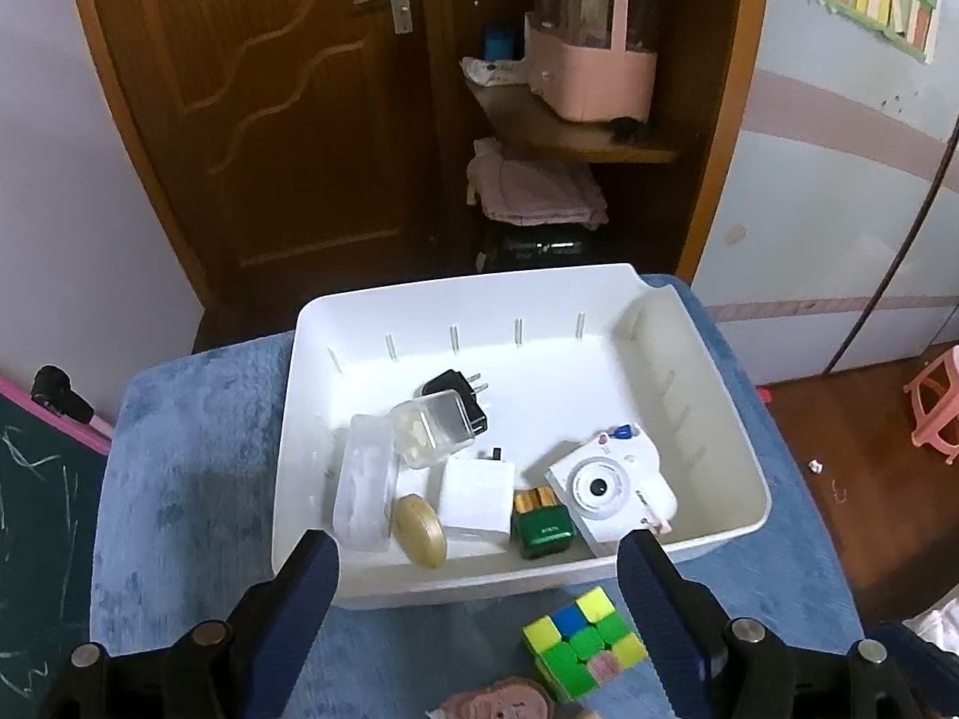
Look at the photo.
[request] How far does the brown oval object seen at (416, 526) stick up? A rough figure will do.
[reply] 0.04 m
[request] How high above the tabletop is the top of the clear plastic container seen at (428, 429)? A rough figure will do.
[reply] 0.04 m
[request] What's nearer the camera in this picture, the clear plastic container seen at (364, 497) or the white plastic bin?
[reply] the clear plastic container
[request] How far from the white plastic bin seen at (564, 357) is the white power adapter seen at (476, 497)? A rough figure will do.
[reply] 0.17 m
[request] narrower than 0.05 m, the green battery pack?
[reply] yes
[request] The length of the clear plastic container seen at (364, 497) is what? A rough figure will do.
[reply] 0.09 m
